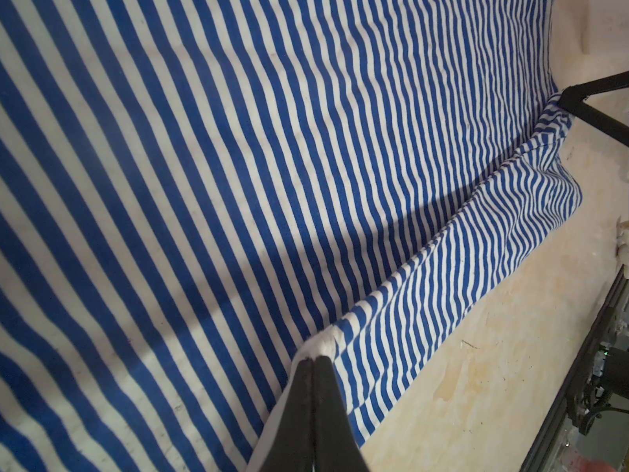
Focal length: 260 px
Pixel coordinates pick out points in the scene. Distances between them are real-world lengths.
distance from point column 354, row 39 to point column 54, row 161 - 0.147 metres
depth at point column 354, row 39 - 0.145 metres
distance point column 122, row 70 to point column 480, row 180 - 0.245 metres
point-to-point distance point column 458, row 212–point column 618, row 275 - 0.548 metres
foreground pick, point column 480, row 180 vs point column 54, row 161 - point column 54, row 161
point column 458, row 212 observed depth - 0.202 metres
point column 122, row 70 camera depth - 0.094 metres
